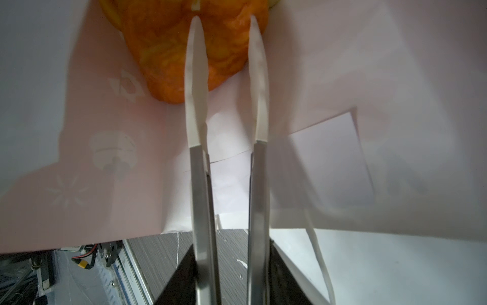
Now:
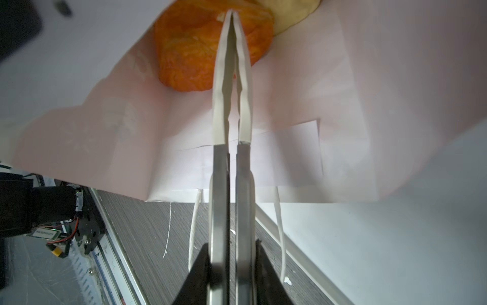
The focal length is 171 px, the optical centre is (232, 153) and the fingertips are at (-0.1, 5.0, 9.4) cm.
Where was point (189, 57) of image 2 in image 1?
[170, 65]
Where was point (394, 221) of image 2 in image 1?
out of view
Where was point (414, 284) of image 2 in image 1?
out of view
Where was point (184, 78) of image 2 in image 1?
[172, 90]
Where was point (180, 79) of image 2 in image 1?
[169, 92]
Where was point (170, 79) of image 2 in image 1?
[160, 93]
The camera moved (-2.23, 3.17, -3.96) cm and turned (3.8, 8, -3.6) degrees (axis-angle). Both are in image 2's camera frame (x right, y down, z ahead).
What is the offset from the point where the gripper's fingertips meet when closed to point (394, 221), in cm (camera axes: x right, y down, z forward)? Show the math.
Same point in image 1: out of view, so can't triangulate
Depth ~ 15.4 cm
Right of the camera ~ 14.7 cm
Down from the camera ~ 5.7 cm
Offset = (right, down, depth) - fingertips = (14.7, 5.7, 15.4) - (-0.1, 5.0, 9.4) = (14.8, 0.7, 6.0) cm
Would the fingertips close on that exact spot? no
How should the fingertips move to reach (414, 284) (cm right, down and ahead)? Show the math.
Same point in image 1: out of view, so can't triangulate
Depth ~ 14.5 cm
Right of the camera ~ 15.6 cm
Down from the camera ~ 10.3 cm
Offset = (right, down, depth) - fingertips = (15.6, 10.3, 14.5) - (-0.1, 5.0, 9.4) = (15.7, 5.3, 5.1) cm
Would the fingertips close on that exact spot? no
